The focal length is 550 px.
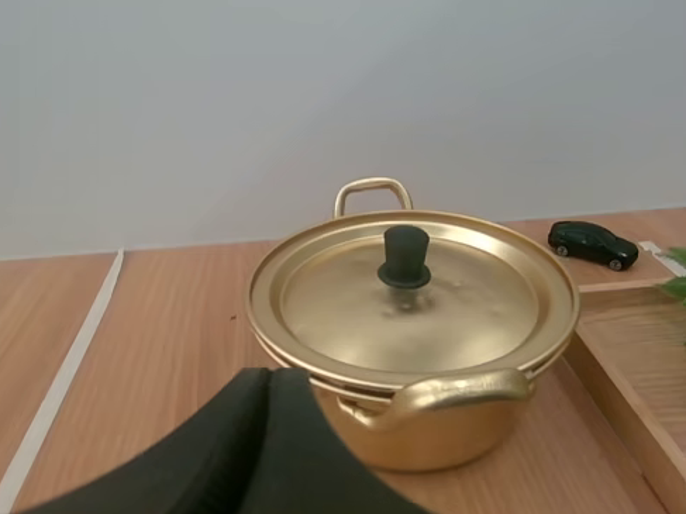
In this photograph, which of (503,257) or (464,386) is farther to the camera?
(503,257)

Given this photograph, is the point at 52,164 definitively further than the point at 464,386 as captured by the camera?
Yes

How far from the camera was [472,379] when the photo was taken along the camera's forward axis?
0.644ft

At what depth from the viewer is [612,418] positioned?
0.296 meters

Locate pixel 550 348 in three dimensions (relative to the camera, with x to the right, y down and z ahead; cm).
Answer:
(9.0, 4.0, 24.0)

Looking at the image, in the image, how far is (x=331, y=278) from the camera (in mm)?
304

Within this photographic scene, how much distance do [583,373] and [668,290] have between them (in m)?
0.082

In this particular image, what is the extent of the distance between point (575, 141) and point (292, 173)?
0.252 meters

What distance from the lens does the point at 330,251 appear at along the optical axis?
0.341 meters

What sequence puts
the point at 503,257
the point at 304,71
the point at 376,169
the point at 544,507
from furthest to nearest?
1. the point at 376,169
2. the point at 304,71
3. the point at 503,257
4. the point at 544,507

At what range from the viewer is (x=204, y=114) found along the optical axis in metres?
0.444

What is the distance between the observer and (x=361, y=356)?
245 millimetres

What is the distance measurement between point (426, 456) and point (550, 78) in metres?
0.339

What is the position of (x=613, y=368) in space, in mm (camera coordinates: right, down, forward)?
(148, 61, 302)

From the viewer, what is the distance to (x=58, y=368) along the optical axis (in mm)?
355

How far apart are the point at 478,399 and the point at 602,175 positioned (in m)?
0.385

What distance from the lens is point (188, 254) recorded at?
486 mm

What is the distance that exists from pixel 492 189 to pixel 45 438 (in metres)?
0.398

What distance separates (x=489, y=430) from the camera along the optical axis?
26.0cm

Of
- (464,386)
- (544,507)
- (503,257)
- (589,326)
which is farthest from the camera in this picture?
(589,326)

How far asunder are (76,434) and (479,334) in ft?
0.748

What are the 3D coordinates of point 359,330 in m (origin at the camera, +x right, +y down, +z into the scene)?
(0.008, 0.034, 0.259)

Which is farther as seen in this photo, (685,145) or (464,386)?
(685,145)
